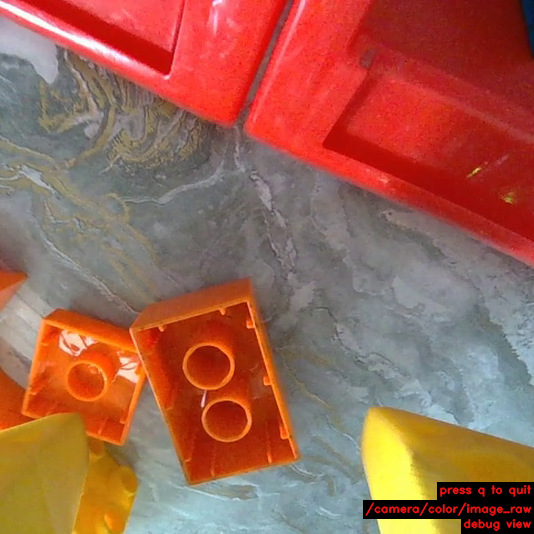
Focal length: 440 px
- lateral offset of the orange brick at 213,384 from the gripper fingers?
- 0.003 metres left
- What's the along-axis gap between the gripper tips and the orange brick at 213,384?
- approx. 0.020 metres
